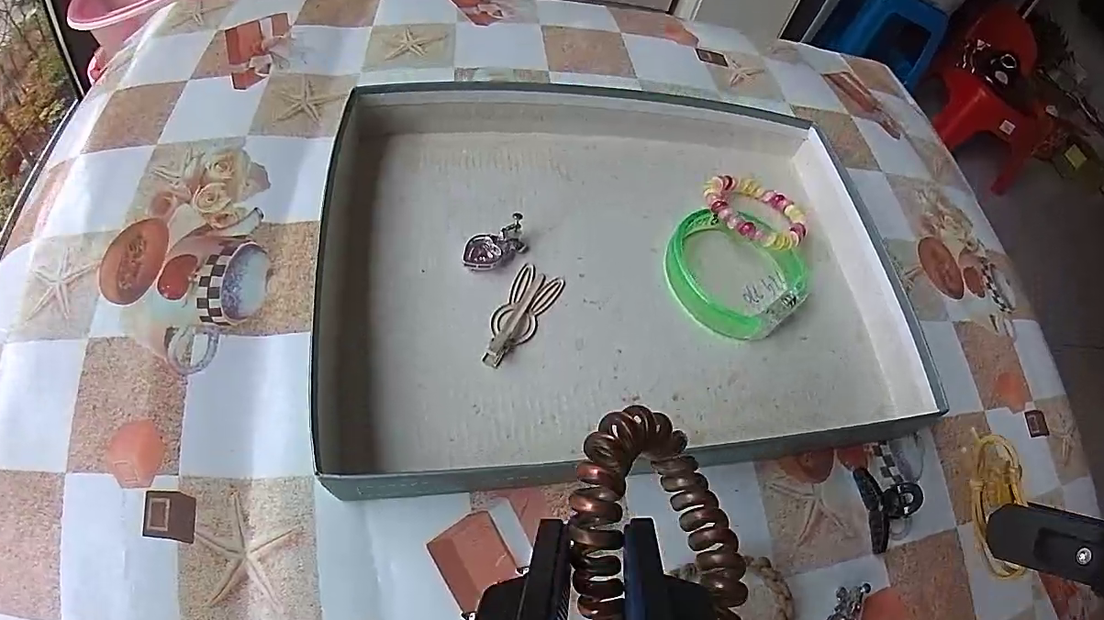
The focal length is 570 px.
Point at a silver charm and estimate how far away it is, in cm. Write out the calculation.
Pixel: (487, 253)
Edges: (464, 263), (519, 233)
Size in pixels = sqrt((519 - 464)**2 + (263 - 233)**2) = 63 px
Actual size ~ 3.0 cm
Distance from the camera = focal length * actual size / size in pixels = 570 * 3.0 / 63 = 27.1 cm
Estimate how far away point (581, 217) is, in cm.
28.4
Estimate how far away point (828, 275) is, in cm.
31.2
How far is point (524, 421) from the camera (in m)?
0.234
